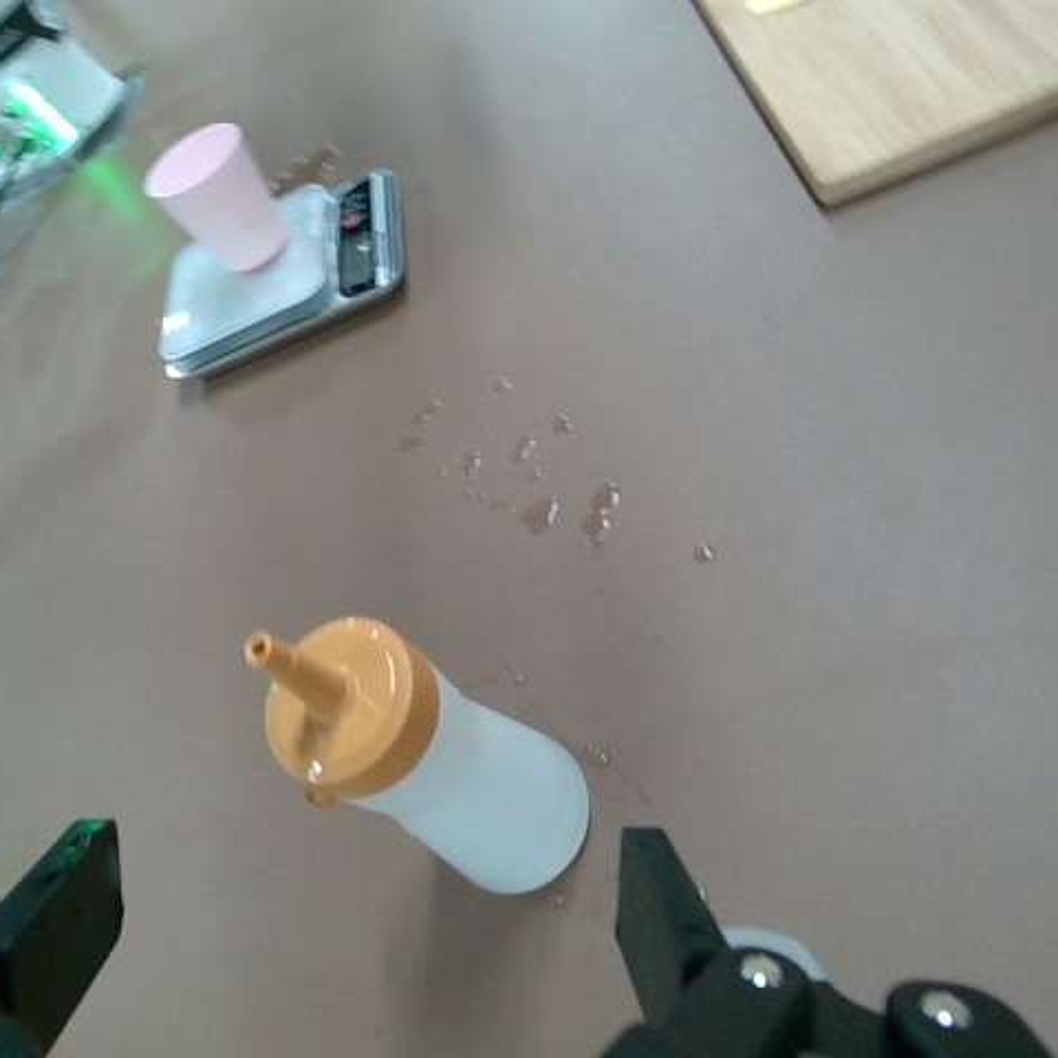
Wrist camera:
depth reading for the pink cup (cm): 58.2
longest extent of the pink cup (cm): 10.4
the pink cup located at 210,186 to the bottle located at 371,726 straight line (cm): 46.4
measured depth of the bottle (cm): 24.9
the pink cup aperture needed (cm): 6.6
